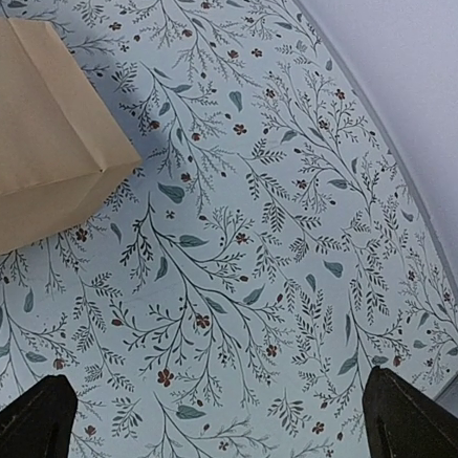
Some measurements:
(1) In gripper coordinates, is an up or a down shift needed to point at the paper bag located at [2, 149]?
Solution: up
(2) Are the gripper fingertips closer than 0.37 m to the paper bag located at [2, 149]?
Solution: yes
